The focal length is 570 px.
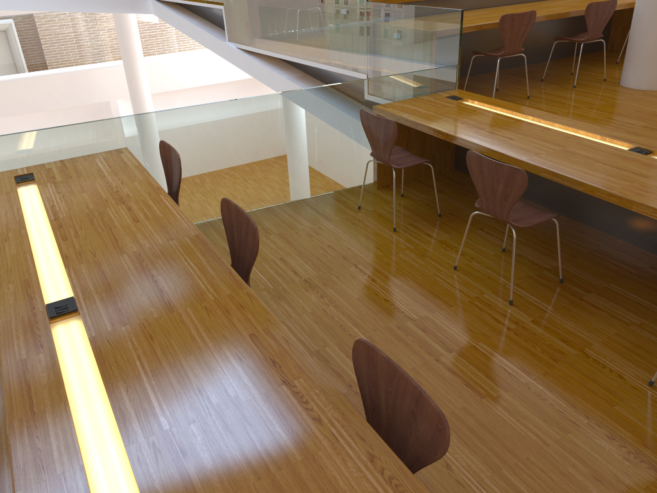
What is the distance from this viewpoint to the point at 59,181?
2896 millimetres

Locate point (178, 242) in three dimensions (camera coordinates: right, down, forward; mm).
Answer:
(-588, -14, 2233)

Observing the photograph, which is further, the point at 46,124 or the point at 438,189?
the point at 46,124

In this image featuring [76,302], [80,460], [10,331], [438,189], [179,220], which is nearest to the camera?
[80,460]

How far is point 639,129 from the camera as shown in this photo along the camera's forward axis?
3912mm

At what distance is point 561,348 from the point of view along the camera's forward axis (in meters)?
2.50

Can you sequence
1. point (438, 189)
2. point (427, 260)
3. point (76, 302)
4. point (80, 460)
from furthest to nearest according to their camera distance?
point (438, 189) → point (427, 260) → point (76, 302) → point (80, 460)

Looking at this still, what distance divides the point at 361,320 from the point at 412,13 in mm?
2746

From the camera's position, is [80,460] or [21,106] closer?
[80,460]

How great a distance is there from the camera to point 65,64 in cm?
1278

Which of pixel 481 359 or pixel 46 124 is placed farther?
pixel 46 124

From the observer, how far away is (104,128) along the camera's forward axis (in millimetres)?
3284

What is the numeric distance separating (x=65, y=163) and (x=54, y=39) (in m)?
11.2

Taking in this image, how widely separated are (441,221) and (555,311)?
1090 mm

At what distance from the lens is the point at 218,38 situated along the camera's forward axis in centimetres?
729

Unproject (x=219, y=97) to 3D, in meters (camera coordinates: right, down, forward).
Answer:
(-2.89, -3.93, 15.06)

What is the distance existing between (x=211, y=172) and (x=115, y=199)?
42.6 inches

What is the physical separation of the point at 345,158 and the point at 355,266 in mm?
1139

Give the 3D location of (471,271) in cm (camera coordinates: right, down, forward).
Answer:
(78, 13, 310)

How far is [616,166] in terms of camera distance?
273cm

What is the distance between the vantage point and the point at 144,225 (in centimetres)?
239

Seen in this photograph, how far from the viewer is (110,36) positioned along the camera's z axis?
13.0 metres

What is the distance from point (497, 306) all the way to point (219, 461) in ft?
6.13
